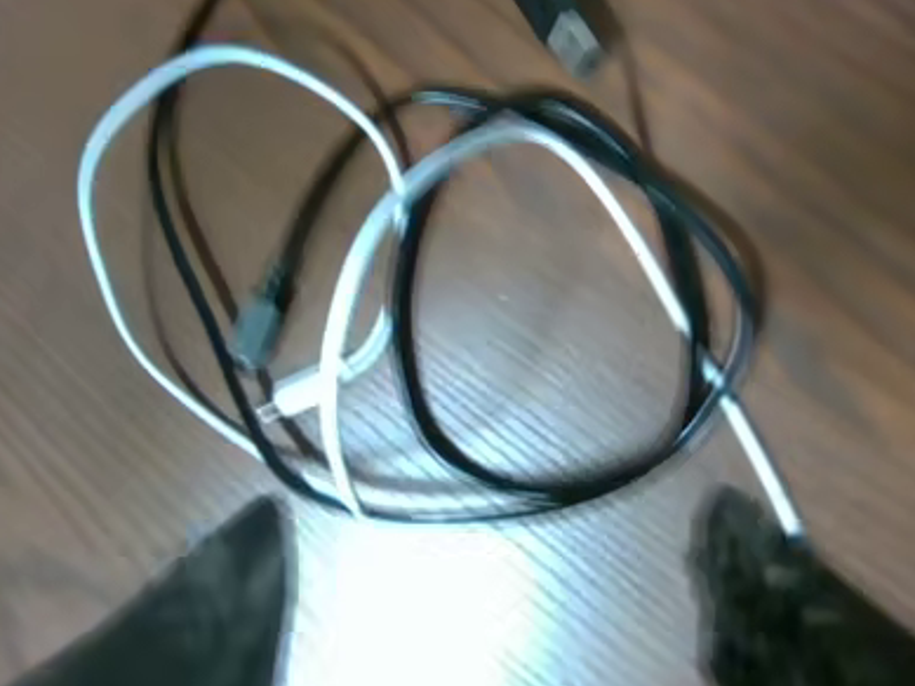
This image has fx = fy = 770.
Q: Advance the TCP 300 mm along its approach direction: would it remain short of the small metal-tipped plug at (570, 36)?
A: no
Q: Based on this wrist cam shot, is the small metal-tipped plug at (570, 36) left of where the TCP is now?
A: no
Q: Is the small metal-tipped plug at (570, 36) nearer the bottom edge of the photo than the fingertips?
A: no
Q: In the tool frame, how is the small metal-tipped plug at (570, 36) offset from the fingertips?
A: 23 mm to the right, 51 mm up, 137 mm forward
